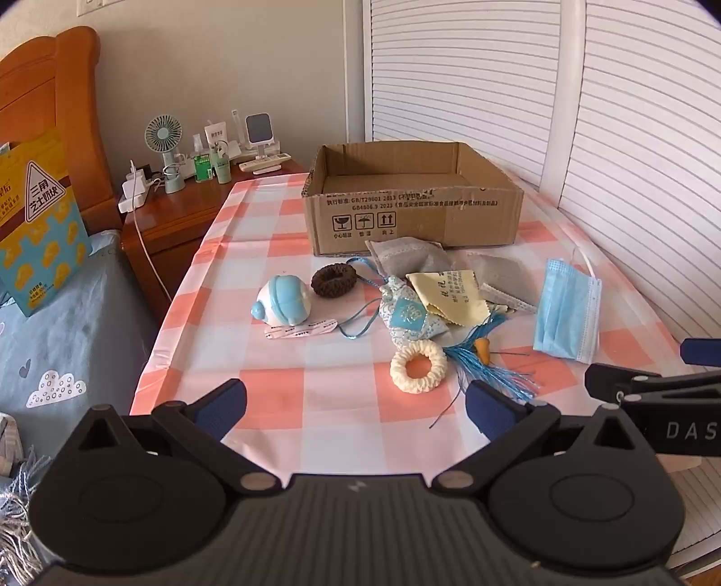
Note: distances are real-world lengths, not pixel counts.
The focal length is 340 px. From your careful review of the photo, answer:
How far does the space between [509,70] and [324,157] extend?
1.437ft

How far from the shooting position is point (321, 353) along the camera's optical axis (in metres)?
0.28

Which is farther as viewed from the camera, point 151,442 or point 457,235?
point 457,235

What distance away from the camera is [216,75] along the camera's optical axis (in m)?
0.78

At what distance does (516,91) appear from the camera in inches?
20.88

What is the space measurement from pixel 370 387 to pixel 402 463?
67 mm

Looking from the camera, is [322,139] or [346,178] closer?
[346,178]

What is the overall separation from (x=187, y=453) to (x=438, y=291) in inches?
11.25

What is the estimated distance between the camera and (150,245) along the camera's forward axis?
61.7 centimetres

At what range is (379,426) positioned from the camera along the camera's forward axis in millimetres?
227

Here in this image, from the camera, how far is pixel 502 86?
556 mm

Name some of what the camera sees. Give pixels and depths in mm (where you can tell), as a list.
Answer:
- face mask [566,311]: 257 mm
- cream ring [418,366]
- blue-and-white toy [283,301]: 280 mm
- patterned sachet [408,316]: 284 mm
- checked tablecloth [289,397]: 249 mm
- brown ring [334,281]

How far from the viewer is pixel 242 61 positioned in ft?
2.61

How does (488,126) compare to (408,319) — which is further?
(488,126)

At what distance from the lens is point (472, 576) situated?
0.114 feet

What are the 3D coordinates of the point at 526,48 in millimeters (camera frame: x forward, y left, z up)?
(452, -334, 498)

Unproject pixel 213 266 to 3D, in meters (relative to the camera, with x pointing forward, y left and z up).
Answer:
(0.381, 0.173, 0.044)

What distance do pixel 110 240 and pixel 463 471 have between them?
858mm
